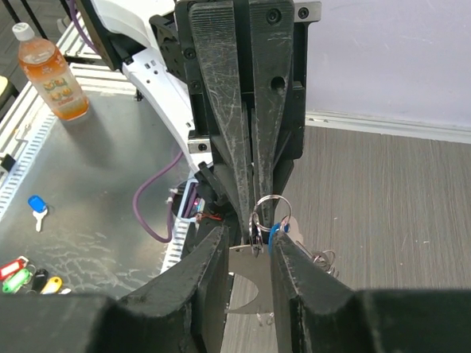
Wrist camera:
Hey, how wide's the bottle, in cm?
7.9 cm
